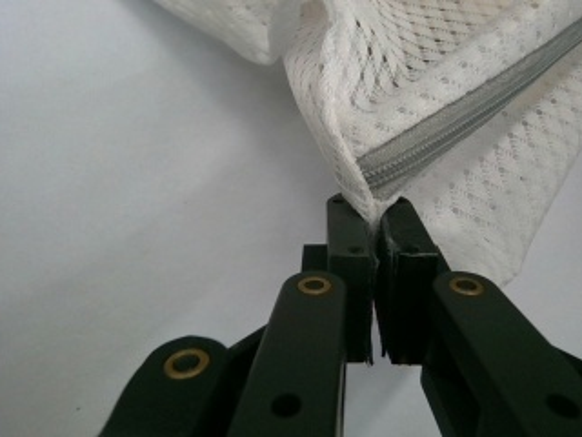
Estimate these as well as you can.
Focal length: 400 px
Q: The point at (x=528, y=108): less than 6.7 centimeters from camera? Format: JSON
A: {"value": false}
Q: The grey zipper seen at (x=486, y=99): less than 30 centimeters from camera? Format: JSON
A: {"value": true}
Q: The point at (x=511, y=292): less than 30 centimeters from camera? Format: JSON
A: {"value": true}
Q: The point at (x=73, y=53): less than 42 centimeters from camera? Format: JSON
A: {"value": true}
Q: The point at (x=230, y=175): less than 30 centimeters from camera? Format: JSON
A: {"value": true}
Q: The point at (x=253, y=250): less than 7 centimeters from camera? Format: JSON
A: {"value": false}
